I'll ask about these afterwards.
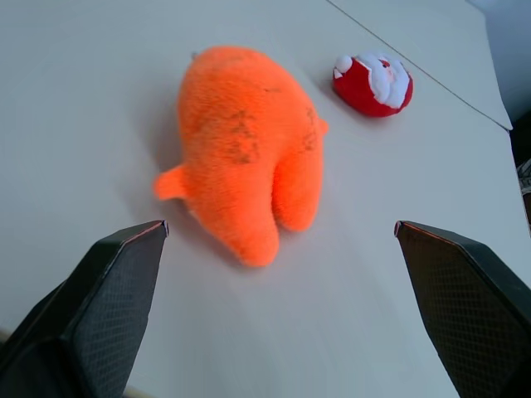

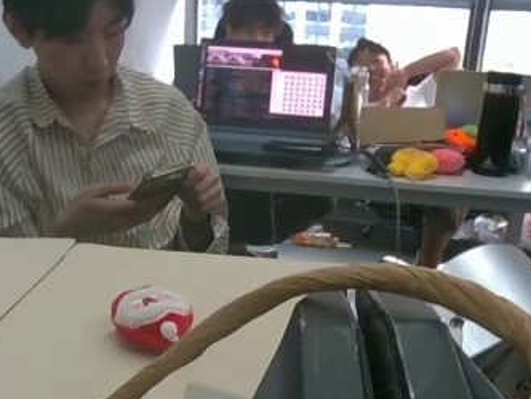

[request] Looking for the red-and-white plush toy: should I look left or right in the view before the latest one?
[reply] Right
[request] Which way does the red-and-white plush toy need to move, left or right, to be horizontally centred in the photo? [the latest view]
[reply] Right
